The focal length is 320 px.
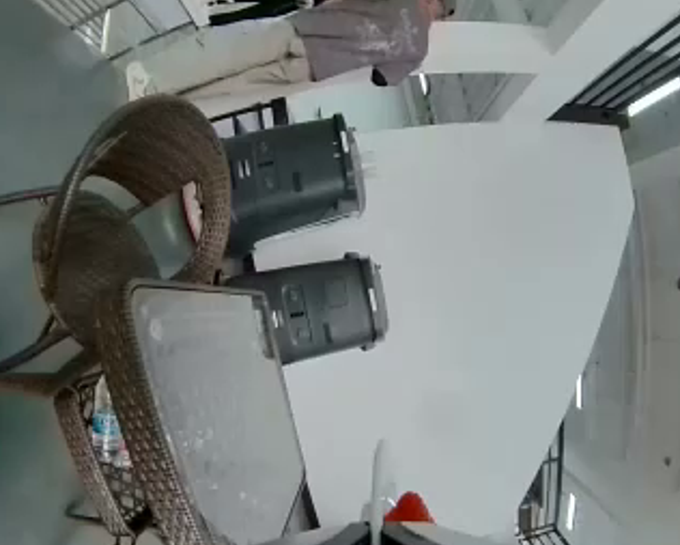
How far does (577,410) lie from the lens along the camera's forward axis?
565.7 cm

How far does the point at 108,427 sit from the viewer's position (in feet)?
1.806

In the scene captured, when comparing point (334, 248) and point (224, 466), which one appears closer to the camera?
point (224, 466)

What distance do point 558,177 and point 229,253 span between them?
2.594 metres

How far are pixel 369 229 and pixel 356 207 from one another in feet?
1.767

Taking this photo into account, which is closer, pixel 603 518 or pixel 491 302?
pixel 491 302

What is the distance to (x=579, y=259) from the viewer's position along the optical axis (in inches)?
93.79

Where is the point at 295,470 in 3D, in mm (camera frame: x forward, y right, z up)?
(818, -140, -563)

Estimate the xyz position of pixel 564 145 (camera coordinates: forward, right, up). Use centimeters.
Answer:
(241.7, 182.0, 117.1)

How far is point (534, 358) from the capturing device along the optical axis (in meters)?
2.373

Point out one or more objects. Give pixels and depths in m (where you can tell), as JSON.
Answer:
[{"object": "table", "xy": [214, 414], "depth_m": 0.513}, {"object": "plate", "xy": [375, 543]}, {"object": "strawberry", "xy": [412, 511]}]

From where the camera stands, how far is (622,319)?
4.753 m

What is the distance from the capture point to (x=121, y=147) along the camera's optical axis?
62.8 centimetres

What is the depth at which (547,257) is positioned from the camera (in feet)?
7.861

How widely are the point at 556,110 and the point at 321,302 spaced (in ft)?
7.667

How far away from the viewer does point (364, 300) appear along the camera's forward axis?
1.794m

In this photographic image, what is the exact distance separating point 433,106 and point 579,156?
201.9 centimetres

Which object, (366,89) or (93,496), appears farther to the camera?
(366,89)
